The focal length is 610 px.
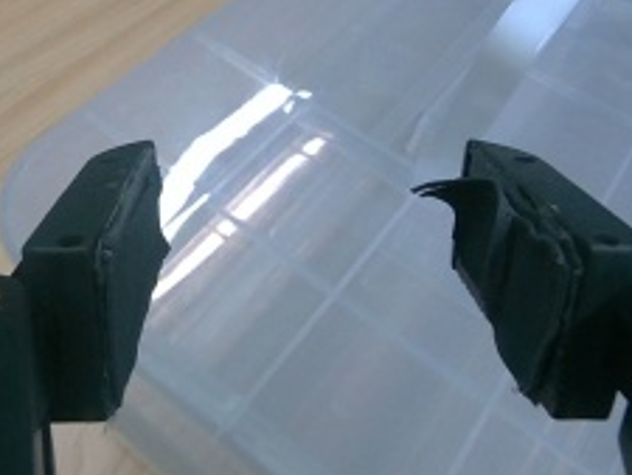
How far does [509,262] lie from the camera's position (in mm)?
95

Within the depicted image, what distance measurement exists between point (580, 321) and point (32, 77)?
420 mm

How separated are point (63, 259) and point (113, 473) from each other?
0.245 meters

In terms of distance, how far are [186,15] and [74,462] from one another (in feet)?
1.087

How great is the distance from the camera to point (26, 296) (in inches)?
2.85

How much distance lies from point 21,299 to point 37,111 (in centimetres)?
36.8

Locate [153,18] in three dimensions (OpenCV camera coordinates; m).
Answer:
(-0.127, -0.170, 0.454)

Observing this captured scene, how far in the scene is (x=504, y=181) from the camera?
98 mm

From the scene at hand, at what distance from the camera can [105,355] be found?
0.263 feet

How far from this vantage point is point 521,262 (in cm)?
9.1

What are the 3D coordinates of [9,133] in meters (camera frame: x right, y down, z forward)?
(-0.200, -0.068, 0.380)

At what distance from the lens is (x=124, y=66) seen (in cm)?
42.4

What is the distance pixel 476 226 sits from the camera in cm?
10.5

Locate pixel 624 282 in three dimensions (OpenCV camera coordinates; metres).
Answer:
(0.039, 0.005, 0.080)

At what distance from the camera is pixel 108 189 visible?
0.296 ft

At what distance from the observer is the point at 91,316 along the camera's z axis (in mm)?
77
